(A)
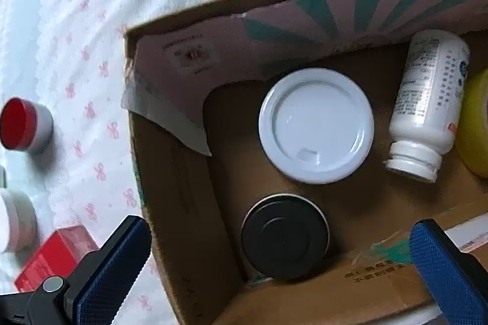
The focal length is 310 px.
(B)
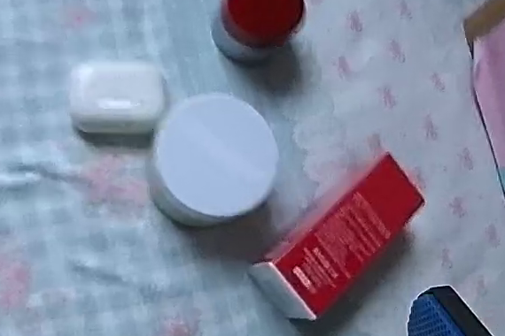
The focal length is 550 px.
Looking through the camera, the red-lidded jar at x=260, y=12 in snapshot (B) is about 32.9 cm away.
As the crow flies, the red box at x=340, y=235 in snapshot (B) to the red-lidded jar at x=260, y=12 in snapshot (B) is 14.2 cm.
